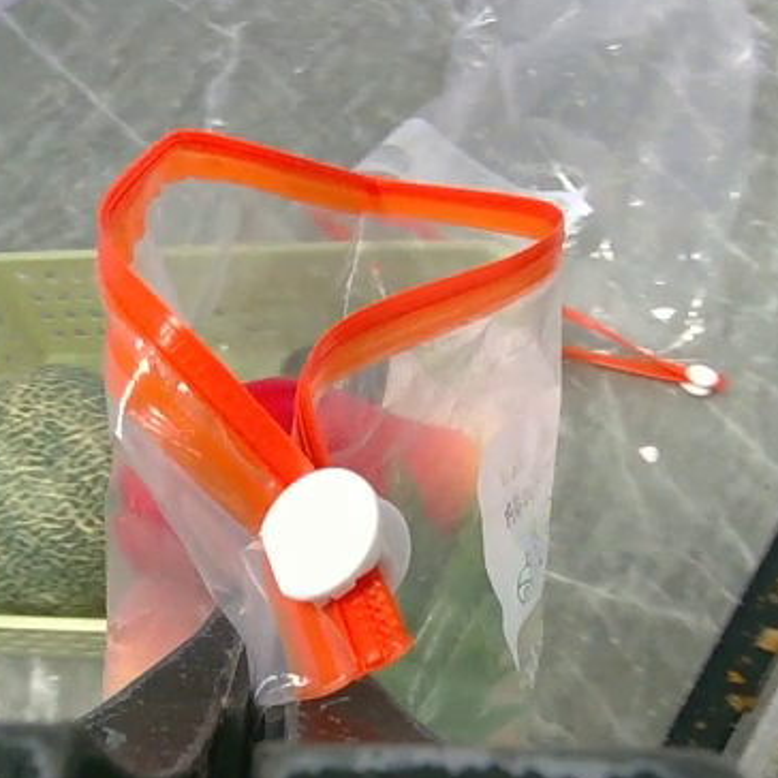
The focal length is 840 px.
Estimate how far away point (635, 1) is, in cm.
55.0
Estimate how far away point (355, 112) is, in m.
0.598
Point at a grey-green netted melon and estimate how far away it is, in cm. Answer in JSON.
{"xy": [11, 484], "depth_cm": 34.2}
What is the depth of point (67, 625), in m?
0.346
